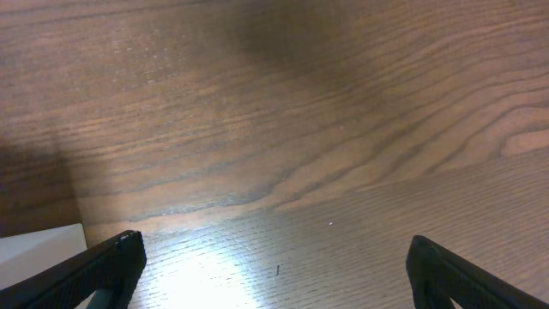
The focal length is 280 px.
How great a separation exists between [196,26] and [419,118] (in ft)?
0.71

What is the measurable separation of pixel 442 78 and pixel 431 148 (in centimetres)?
6.6

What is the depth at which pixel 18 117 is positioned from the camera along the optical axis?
0.23 metres

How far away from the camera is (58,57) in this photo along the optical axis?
0.23 metres

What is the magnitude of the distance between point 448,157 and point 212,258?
0.772 ft

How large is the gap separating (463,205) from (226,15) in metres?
0.28

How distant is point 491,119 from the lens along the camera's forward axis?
0.26 meters

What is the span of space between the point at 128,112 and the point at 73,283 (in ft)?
0.63

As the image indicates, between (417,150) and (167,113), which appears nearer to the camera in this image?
(167,113)

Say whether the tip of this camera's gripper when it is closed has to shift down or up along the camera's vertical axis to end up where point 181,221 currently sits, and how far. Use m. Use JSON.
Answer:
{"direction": "down", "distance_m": 0.024}

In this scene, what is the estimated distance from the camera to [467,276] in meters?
0.07

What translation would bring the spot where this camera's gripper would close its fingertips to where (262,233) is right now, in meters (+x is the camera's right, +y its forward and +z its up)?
(-0.009, 0.152, -0.036)

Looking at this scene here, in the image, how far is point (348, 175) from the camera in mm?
251

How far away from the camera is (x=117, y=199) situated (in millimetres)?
235

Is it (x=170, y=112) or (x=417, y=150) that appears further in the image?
(x=417, y=150)

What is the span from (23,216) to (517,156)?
1.466 ft

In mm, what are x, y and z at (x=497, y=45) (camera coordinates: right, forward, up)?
(212, 259, 101)

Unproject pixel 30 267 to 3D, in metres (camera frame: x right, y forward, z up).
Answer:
(-0.200, 0.229, -0.095)

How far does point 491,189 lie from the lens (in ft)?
0.87

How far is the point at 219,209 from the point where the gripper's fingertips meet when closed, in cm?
15.5

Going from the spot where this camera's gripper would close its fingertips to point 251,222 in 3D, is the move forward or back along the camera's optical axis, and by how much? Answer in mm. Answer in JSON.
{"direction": "forward", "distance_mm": 151}

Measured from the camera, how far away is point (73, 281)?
0.07 meters

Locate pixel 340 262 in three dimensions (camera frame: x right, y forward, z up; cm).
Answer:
(6.2, 25.4, -10.0)

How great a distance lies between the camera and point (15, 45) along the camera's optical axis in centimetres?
22.3
